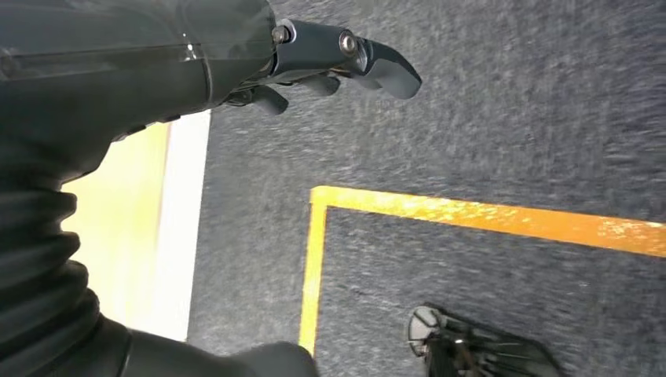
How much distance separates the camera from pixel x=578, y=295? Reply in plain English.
The camera sees pixel x=578, y=295 at a depth of 43.8 cm.
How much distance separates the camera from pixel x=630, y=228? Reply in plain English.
The camera sees pixel x=630, y=228 at a depth of 40.5 cm.
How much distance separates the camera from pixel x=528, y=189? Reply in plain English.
The camera sees pixel x=528, y=189 at a depth of 47.0 cm.
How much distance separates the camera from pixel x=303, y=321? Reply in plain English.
The camera sees pixel x=303, y=321 at a depth of 74.8 cm.
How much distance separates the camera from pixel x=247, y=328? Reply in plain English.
The camera sees pixel x=247, y=328 at a depth of 87.9 cm.
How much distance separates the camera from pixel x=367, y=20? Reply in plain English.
The camera sees pixel x=367, y=20 at a depth of 63.9 cm.
